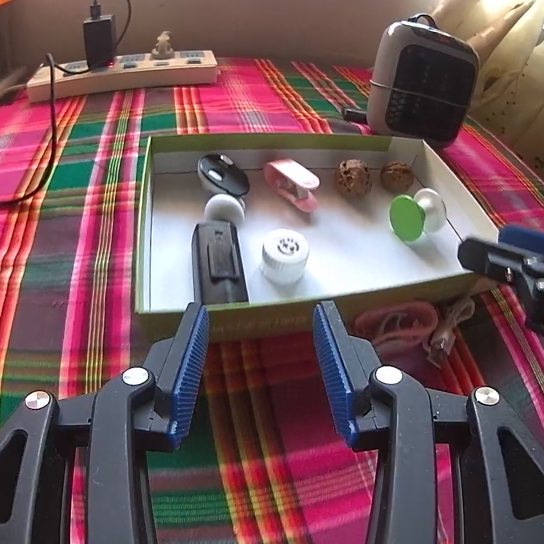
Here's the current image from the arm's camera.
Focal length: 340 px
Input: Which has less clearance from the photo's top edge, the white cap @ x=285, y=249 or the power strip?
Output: The power strip.
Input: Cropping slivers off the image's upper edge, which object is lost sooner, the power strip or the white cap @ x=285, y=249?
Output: The power strip.
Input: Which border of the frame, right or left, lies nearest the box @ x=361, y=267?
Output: Right.
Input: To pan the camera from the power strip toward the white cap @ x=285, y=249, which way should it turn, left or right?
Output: Right.
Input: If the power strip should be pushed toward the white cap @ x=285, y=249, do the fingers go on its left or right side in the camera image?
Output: Left.
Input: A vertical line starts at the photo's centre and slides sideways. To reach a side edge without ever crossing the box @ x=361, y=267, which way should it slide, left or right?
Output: Left.
